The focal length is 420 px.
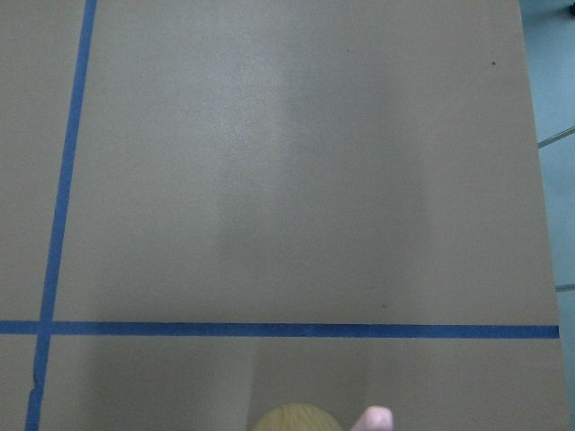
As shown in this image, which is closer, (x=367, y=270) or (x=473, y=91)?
(x=367, y=270)

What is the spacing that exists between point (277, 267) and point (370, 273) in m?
0.07

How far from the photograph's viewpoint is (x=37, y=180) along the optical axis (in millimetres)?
340

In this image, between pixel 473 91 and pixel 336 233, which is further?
pixel 473 91

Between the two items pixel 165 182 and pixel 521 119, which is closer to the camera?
pixel 165 182

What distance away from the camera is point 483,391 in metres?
0.32

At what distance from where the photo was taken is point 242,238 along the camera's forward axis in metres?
0.34

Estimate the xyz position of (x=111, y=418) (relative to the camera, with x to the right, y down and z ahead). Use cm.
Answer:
(-13.0, 15.1, 30.5)

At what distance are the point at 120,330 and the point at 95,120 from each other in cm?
17.6

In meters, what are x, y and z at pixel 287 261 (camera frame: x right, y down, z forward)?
(-0.001, 0.038, 0.333)

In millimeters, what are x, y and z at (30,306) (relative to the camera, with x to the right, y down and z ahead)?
(-199, 71, 319)

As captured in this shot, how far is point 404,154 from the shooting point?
35.6 cm

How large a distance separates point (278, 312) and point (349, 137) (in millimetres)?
159

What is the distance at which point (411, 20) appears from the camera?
0.38 metres

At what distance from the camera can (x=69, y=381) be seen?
30.9cm

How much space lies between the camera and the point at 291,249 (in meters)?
0.34

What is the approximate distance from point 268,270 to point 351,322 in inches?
3.04

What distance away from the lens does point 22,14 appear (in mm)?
371

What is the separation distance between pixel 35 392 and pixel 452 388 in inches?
12.33

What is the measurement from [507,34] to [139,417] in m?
0.45

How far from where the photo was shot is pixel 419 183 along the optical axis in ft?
1.15
